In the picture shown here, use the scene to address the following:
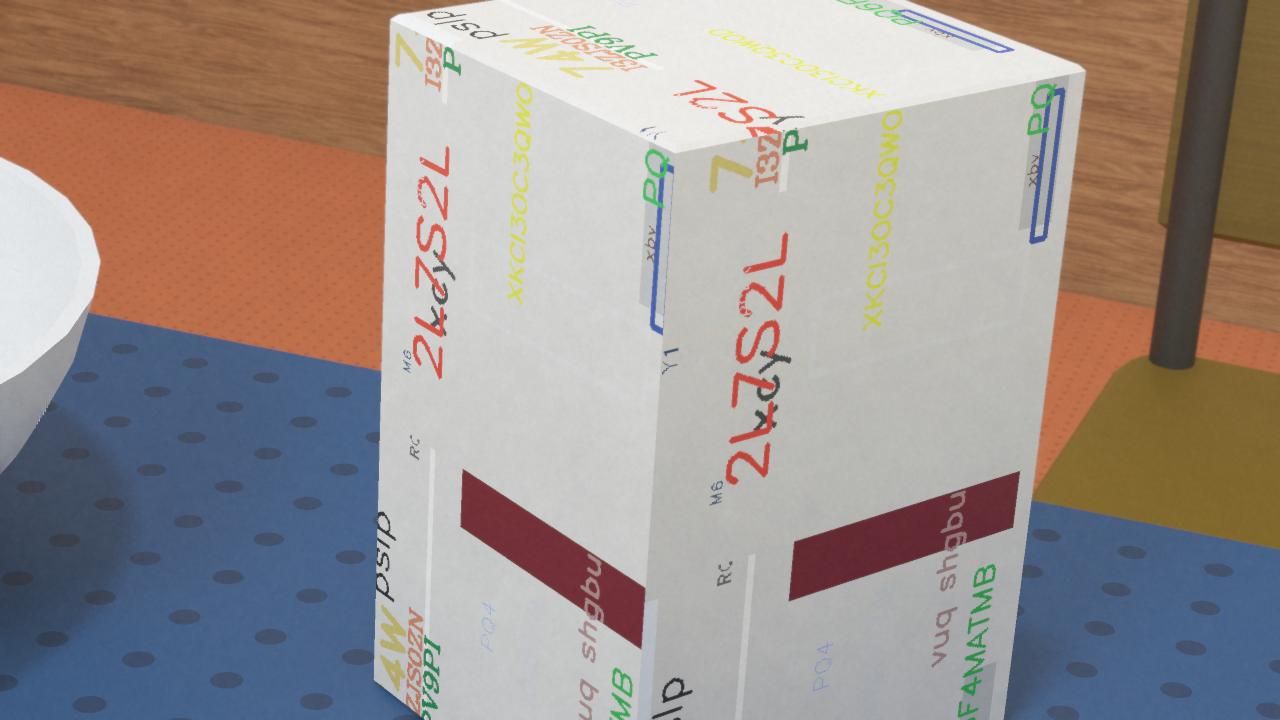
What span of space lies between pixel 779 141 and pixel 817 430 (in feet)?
0.152

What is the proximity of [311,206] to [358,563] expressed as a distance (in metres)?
2.720

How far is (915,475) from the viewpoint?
41.4 centimetres

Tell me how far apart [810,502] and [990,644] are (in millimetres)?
54

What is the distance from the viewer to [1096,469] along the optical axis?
156.1 cm

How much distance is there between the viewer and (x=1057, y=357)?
2.905 m

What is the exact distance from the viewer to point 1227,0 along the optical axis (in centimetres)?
160.8

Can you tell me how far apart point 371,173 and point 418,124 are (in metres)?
2.907

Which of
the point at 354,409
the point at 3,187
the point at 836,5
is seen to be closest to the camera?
the point at 836,5

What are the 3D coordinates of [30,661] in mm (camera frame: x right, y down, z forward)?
(-98, 48, 452)

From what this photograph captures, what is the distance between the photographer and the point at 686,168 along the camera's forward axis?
364 mm

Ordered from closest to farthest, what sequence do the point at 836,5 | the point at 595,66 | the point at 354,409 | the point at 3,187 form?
the point at 595,66 < the point at 836,5 < the point at 3,187 < the point at 354,409

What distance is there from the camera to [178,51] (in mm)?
3408

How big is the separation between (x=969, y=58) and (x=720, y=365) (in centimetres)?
6.2

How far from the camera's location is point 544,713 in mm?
413

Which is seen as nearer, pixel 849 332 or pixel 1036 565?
pixel 849 332

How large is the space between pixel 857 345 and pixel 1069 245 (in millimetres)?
2700

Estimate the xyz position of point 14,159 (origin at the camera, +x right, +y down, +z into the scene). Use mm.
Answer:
(-725, -232, 3268)

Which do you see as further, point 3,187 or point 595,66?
point 3,187

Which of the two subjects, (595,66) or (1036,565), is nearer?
(595,66)

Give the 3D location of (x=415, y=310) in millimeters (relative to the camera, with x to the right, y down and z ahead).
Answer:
(-33, -7, 419)

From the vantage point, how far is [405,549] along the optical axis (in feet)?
1.429

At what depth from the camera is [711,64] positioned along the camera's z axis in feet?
1.296
